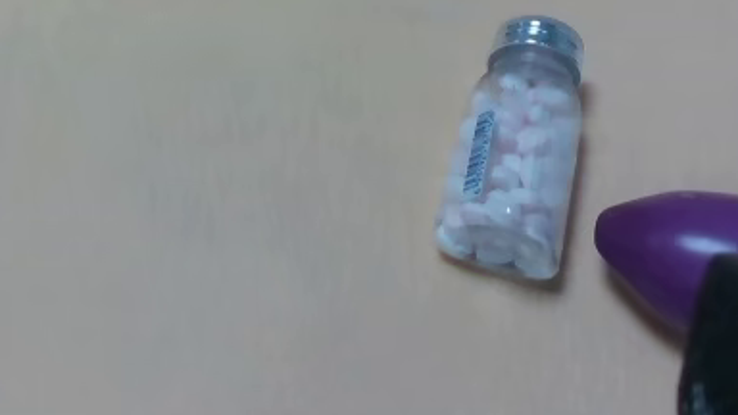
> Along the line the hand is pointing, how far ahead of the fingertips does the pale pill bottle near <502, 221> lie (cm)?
22.5 centimeters
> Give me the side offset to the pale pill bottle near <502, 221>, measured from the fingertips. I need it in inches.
3.1 inches right
